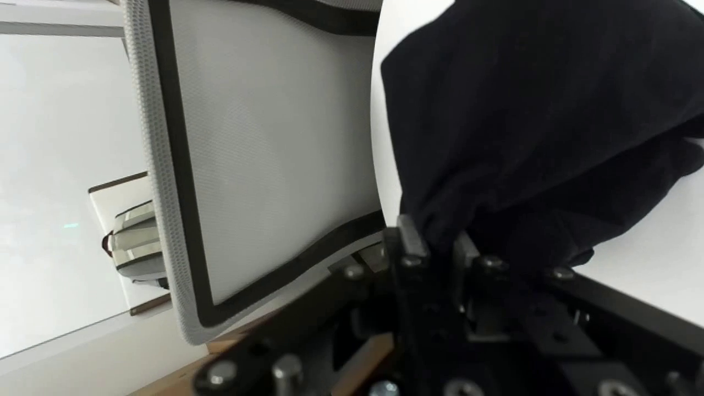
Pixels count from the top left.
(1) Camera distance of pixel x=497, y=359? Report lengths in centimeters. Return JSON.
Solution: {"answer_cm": 8.9}
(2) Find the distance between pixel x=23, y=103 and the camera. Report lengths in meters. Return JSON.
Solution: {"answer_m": 1.757}
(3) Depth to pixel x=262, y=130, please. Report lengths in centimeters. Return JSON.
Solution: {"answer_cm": 48.0}
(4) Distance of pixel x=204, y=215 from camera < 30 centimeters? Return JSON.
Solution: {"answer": false}
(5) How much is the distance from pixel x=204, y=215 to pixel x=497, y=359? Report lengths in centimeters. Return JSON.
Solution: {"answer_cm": 39.1}
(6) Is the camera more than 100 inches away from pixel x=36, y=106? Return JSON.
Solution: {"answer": false}
